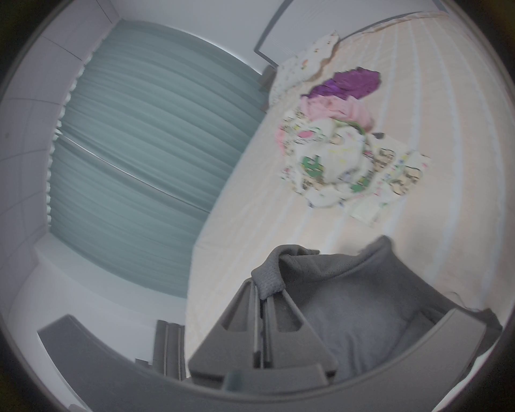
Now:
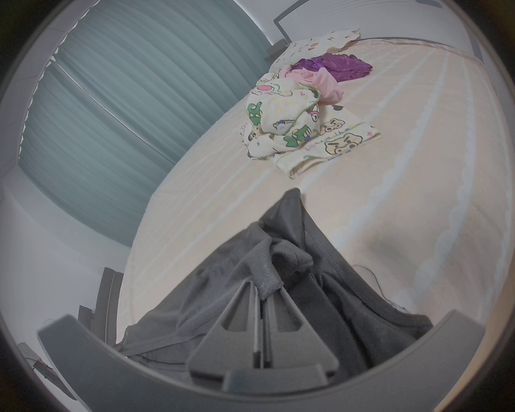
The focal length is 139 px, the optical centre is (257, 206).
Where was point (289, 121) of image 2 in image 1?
[353, 171]
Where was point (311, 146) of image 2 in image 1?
[378, 189]
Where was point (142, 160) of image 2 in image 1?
[176, 215]
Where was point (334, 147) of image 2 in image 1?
[399, 186]
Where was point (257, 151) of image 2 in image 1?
[321, 202]
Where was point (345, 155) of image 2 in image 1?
[412, 192]
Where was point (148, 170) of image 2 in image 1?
[184, 223]
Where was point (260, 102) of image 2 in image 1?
[316, 156]
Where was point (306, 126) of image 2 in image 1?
[368, 171]
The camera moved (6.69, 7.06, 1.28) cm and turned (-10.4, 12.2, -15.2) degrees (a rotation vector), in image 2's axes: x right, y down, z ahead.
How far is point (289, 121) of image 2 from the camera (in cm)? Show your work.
In image 1: (353, 171)
Lens distortion: too large to triangulate
Depth by eye ~ 17.9 cm
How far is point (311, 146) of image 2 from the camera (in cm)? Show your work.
In image 1: (378, 189)
Lens distortion: too large to triangulate
Depth by eye ~ 18.4 cm
